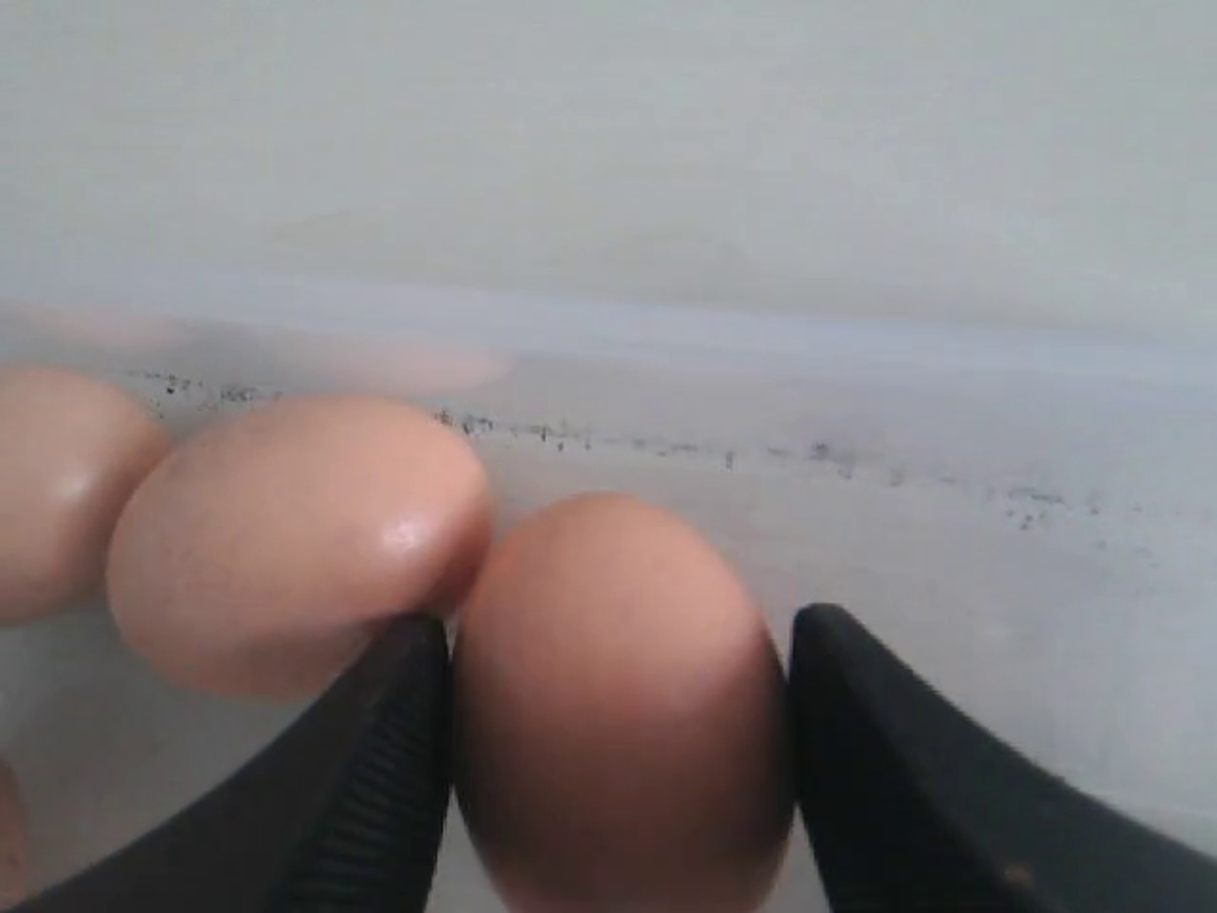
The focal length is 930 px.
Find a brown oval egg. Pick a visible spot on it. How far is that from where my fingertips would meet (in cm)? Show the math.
Where the fingertips would meet: pixel (617, 683), depth ≈ 12.0 cm
Brown oval egg: pixel (622, 784), depth ≈ 10.0 cm
Ahead = object depth - fingertip depth = 10.0 - 12.0 = -2.0 cm
Right of the fingertips ≈ 0.0 cm
Down from the fingertips ≈ 0.5 cm
Distance = √(ahead² + right² + down²) = √((-2.0)² + 0.0² + 0.5²) = 2.1 cm
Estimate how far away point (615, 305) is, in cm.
16.2
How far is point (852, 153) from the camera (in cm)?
15.7
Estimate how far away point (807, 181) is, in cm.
15.8
